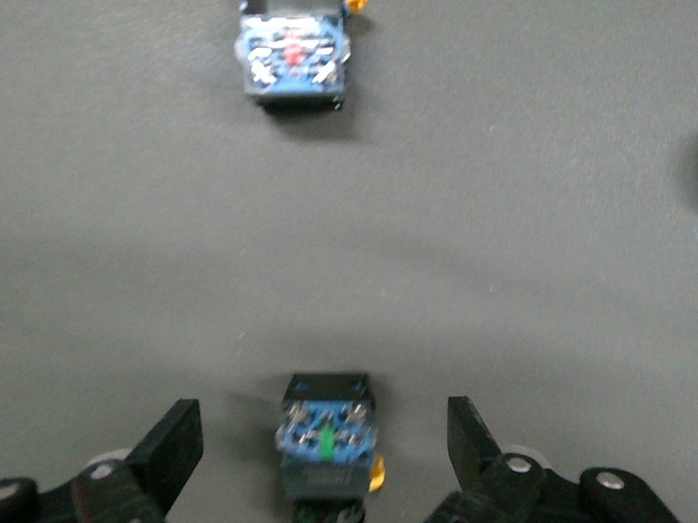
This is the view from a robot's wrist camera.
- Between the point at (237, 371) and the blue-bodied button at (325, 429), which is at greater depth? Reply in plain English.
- Of the point at (237, 371) and the blue-bodied button at (325, 429), the more distant from the viewpoint is the point at (237, 371).
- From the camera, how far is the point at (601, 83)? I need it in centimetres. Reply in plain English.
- From the viewpoint of this photo, the point at (601, 83) is 16.5 cm away.
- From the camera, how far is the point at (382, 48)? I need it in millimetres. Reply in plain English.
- Looking through the camera, the point at (382, 48) is about 162 mm away.
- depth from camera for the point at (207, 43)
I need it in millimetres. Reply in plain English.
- The point at (207, 43) is at a depth of 161 mm.
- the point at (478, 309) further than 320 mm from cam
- No.
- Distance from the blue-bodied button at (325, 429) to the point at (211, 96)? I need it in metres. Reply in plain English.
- Going straight from the point at (211, 96) to the blue-bodied button at (325, 429) covers 0.134 m.
